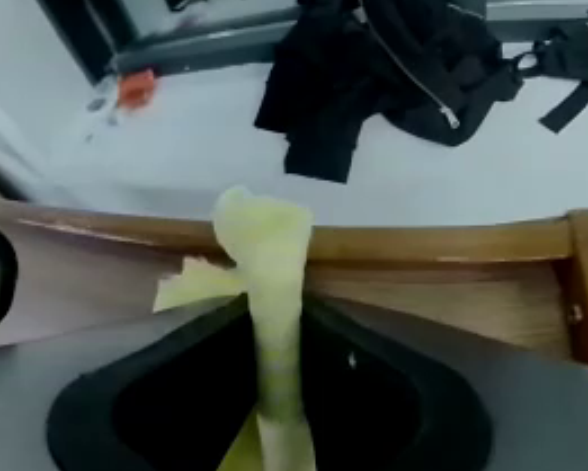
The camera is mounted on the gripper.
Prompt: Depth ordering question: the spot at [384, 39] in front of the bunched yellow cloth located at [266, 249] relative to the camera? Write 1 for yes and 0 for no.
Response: 0

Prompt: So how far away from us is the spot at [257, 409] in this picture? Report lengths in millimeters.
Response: about 117 mm

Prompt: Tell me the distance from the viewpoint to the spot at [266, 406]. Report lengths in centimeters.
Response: about 11.6 cm

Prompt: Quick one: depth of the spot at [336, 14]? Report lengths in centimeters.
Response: about 47.5 cm

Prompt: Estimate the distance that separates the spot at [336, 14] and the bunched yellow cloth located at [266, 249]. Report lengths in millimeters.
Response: about 515 mm

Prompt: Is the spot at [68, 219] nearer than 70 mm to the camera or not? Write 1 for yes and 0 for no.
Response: 0

